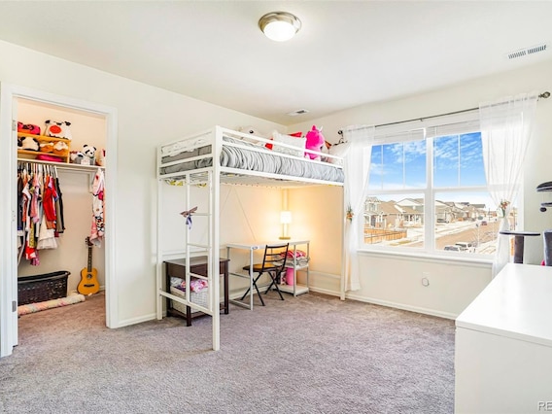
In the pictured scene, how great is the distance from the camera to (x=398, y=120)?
12.1 ft

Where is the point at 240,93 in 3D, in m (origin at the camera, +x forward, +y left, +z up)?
(3.56, 0.40, 1.28)

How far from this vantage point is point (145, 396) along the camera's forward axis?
6.49ft

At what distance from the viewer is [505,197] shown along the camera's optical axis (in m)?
2.90

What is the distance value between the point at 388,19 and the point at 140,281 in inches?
127

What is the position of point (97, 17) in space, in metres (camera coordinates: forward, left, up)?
(2.19, 1.21, 1.29)

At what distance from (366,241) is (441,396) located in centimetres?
231

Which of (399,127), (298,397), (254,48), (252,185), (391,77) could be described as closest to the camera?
(298,397)

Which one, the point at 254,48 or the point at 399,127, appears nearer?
the point at 254,48

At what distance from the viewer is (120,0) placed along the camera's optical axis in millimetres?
2015

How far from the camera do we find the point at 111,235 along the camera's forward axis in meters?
3.11

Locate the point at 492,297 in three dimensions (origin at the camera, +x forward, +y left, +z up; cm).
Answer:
(124, -88, -37)

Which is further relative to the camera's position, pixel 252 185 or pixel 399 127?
pixel 252 185

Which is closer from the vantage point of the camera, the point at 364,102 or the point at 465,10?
the point at 465,10

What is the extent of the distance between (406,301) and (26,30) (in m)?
4.32

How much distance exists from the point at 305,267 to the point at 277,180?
155 centimetres

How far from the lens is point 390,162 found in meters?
3.91

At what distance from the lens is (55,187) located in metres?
4.10

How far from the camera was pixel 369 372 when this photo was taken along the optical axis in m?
2.20

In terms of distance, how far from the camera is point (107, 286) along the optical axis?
10.2 ft

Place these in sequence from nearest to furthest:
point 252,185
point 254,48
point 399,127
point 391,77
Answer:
point 254,48, point 391,77, point 399,127, point 252,185

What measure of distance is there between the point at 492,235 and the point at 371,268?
137cm

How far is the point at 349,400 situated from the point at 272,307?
192cm
